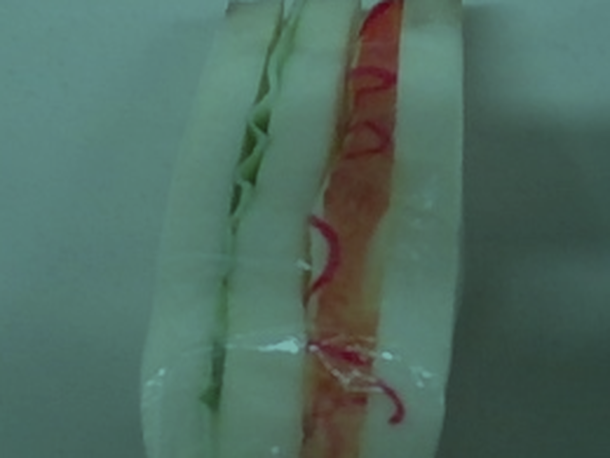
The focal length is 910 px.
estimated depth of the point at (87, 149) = 22.5 cm
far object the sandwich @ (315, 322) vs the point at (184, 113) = the point at (184, 113)
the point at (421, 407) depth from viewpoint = 13.8 cm
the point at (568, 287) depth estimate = 21.3 cm
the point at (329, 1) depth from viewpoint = 19.1 cm
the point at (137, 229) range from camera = 22.8 cm
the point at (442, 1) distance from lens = 18.5 cm
